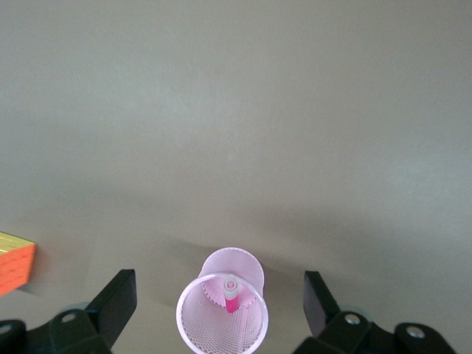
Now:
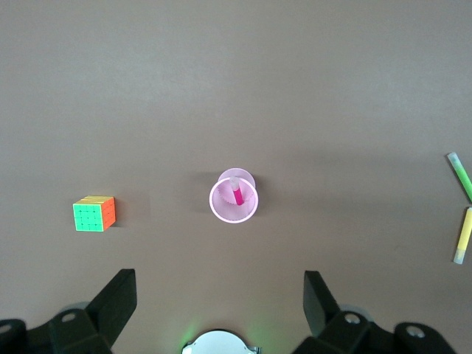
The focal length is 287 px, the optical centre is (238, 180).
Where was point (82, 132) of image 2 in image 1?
[18, 132]
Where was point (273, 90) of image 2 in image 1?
[330, 140]
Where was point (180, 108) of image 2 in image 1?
[175, 133]
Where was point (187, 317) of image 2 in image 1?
out of view
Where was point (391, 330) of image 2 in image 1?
on the gripper
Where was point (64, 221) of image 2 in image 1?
out of view
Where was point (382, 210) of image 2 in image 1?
out of view
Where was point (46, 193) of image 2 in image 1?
out of view
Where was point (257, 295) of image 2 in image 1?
out of view
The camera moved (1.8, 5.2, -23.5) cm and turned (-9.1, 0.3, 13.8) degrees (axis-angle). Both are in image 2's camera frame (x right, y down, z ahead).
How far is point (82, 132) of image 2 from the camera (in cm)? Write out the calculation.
Match in image 1: (18, 132)
Lens distortion: small
Without the rotation = (18, 132) rotated by (9.1, -0.3, -13.8) degrees = (-1, 140)
Parallax in x = -1 - 82 = -83 px
Pixels from centre = -1 - 238 = -239 px
Depth = (focal length * move right - pixels from centre * move ahead) / parallax = (287 * 1.8 - (-239) * (-23.5)) / (-83) = (516.6 - 5616.5) / (-83) = -5099.9 / (-83) = 61.4 cm
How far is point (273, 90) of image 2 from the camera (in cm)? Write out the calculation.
Match in image 1: (330, 140)
Lens distortion: small
Without the rotation = (330, 140) rotated by (9.1, -0.3, -13.8) degrees = (314, 71)
Parallax in x = 314 - 273 = 41 px
Pixels from centre = 314 - 238 = 76 px
Depth = (focal length * move right - pixels from centre * move ahead) / parallax = (287 * 1.8 - 76 * (-23.5)) / 41 = (516.6 - (-1786)) / 41 = 2302.6 / 41 = 56.2 cm
